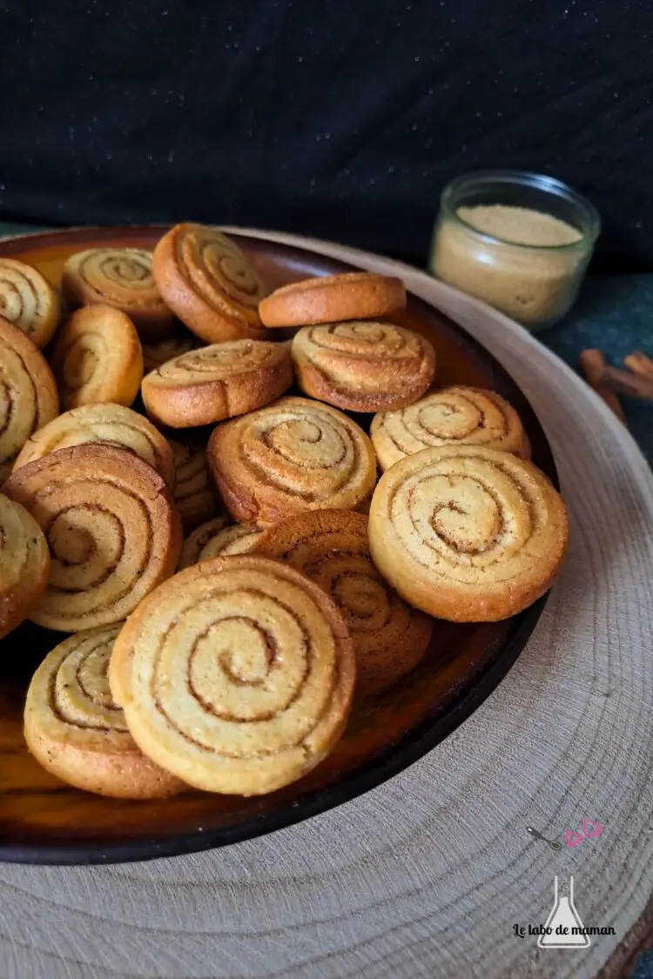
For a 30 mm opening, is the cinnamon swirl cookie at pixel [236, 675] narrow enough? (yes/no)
No.
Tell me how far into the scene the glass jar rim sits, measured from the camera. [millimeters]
~530 mm.
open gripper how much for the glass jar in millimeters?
~68 mm.
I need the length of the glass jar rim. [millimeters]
~70 mm.
